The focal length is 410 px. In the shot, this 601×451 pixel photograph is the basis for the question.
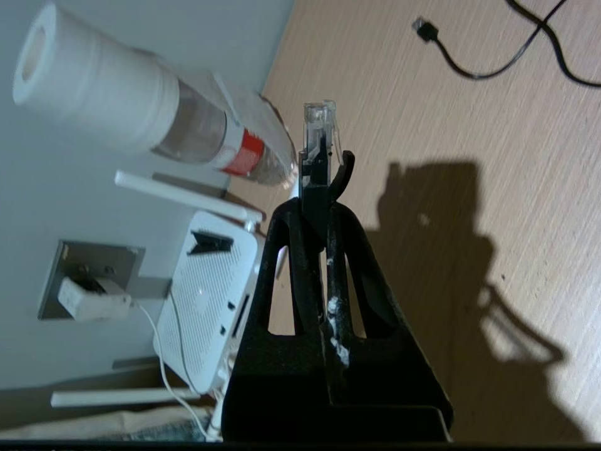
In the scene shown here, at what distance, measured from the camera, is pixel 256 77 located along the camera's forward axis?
526 millimetres

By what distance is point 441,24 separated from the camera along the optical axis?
0.402 m

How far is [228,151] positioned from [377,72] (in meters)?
0.181

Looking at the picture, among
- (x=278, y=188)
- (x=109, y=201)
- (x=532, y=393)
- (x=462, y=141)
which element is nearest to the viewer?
(x=532, y=393)

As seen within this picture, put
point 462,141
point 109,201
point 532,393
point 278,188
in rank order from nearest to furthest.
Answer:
point 532,393 → point 462,141 → point 109,201 → point 278,188

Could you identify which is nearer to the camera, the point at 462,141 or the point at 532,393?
the point at 532,393

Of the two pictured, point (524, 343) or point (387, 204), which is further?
point (387, 204)

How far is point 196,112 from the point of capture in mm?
363

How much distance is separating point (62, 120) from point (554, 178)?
38.4 centimetres

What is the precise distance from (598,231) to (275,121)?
0.323m

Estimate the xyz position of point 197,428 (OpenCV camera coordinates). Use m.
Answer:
(-0.122, 0.239, 0.467)

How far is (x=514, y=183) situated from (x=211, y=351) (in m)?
0.357

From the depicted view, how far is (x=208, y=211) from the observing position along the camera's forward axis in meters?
0.499

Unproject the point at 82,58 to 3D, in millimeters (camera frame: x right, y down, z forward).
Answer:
(-159, -122, 286)

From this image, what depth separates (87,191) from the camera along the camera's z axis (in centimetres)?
40.2

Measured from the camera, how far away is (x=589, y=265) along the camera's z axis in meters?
0.305

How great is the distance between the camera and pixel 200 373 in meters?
0.476

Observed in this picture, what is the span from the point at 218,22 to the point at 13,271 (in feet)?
1.129

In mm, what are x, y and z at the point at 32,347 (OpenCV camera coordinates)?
(-285, 130, 410)

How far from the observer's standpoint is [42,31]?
0.287 m

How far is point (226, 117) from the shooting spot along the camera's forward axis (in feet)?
1.264

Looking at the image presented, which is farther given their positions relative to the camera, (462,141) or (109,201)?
(109,201)

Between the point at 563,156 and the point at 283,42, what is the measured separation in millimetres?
352
